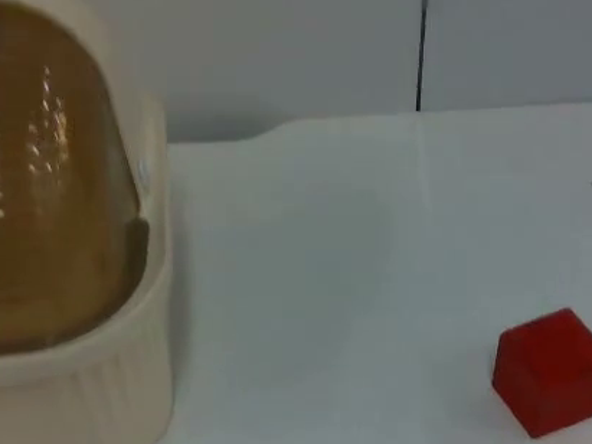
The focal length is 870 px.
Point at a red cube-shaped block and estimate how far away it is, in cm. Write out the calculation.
Position in the image: (552, 368)
Edge pixels: (533, 320), (573, 423)
Size in the image = sqrt((573 - 533)**2 + (423 - 320)**2) = 110 px
True size ~ 6.9 cm
Distance = focal length * true size / size in the image = 870 * 6.9 / 110 = 54.6 cm
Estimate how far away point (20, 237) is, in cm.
43.3
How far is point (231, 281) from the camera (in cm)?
66.5
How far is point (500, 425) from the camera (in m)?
0.558
